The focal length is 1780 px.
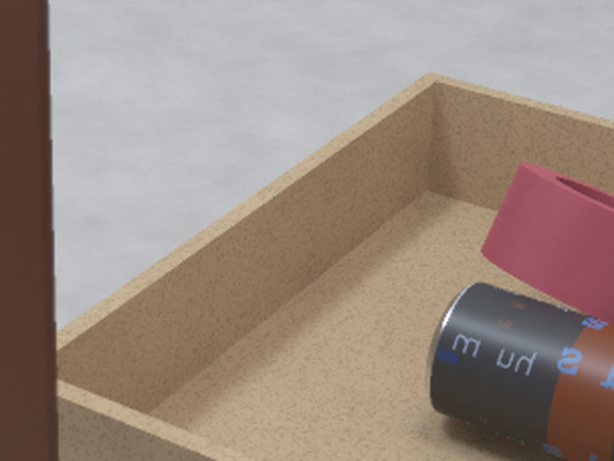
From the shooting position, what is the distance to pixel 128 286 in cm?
82.6

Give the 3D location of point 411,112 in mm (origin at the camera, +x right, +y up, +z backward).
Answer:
(60, 68, -1034)

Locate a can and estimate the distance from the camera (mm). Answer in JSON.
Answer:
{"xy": [574, 387], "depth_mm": 801}

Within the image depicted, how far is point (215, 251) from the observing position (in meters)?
0.875

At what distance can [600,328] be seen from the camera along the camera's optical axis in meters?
0.819

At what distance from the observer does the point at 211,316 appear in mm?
890

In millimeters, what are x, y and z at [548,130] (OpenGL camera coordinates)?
(138, 57, -1027)

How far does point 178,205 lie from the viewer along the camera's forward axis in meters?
1.061

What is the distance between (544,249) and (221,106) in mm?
396

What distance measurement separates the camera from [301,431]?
33.69 inches

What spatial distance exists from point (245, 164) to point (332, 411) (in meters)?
0.278

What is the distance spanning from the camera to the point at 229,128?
115.9 centimetres

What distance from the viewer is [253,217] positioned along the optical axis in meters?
0.900
